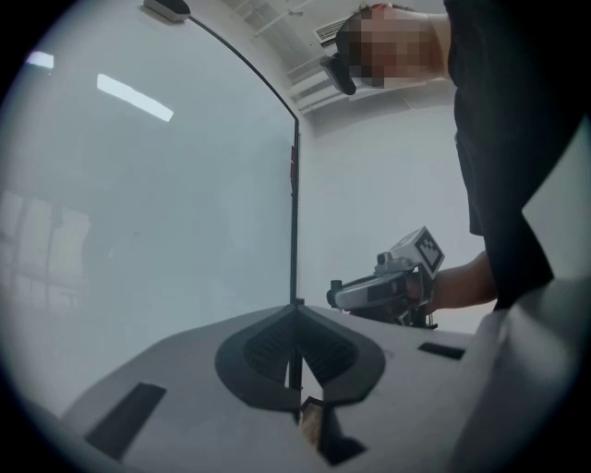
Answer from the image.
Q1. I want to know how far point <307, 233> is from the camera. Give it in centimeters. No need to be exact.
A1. 100 centimeters, roughly.

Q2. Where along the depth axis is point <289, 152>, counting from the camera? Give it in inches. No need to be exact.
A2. Roughly 14 inches.

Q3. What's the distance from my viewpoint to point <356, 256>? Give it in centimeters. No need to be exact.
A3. The camera is 90 centimeters from point <356, 256>.

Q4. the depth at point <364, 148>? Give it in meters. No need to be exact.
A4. About 1.07 meters.

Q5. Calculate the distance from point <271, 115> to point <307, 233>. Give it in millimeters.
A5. It's about 774 millimeters.

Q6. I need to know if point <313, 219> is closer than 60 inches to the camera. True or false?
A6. True.

